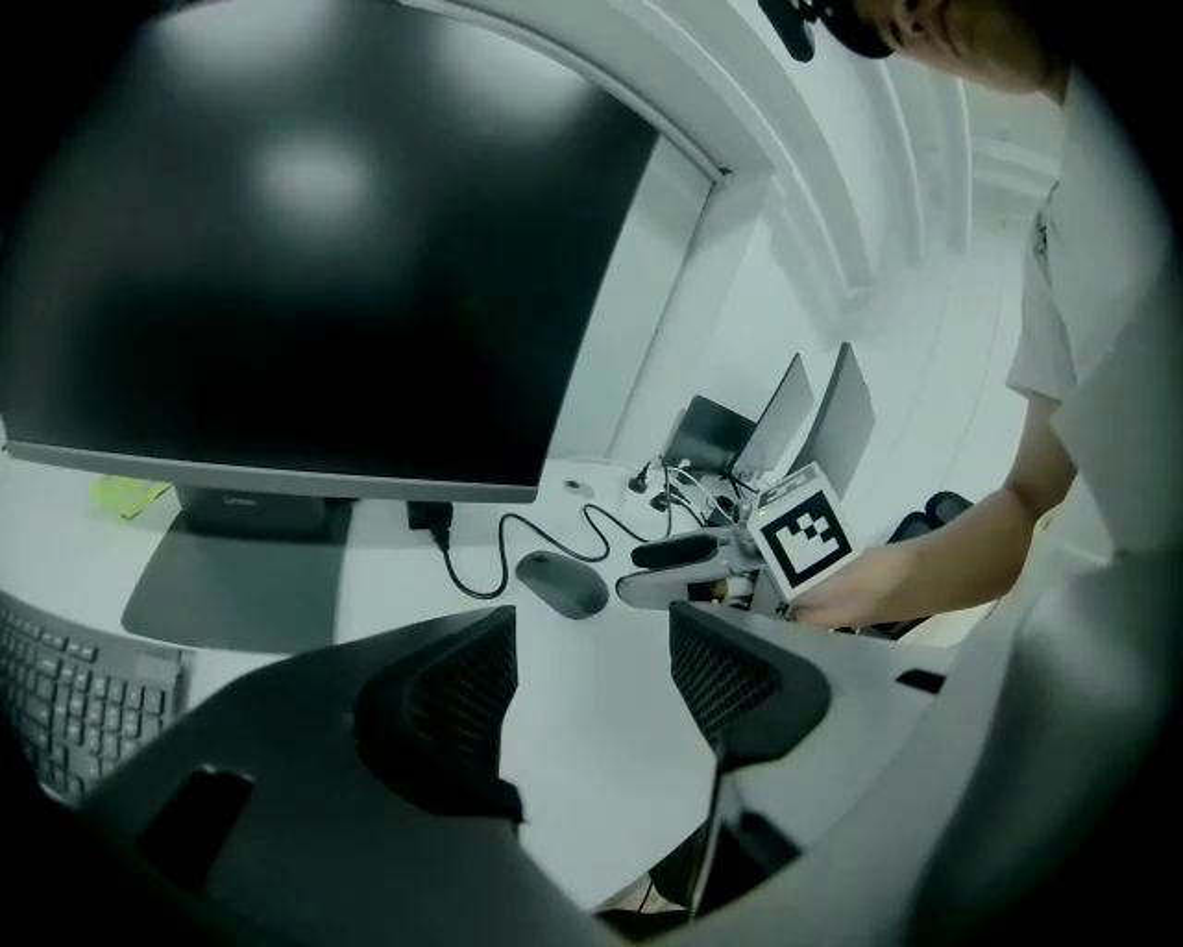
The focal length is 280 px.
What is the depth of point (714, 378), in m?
0.80
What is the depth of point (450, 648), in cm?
6.1
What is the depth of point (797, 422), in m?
0.95
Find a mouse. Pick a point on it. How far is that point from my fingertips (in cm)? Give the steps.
Where the fingertips would meet: at (612, 602), depth ≈ 11.0 cm
Mouse: at (559, 583), depth ≈ 29.8 cm
Ahead = object depth - fingertip depth = 29.8 - 11.0 = 18.8 cm
Right of the fingertips ≈ -4.6 cm
Down from the fingertips ≈ 6.9 cm
Total distance = √(ahead² + right² + down²) = √(18.8² + (-4.6)² + 6.9²) = 20.5 cm
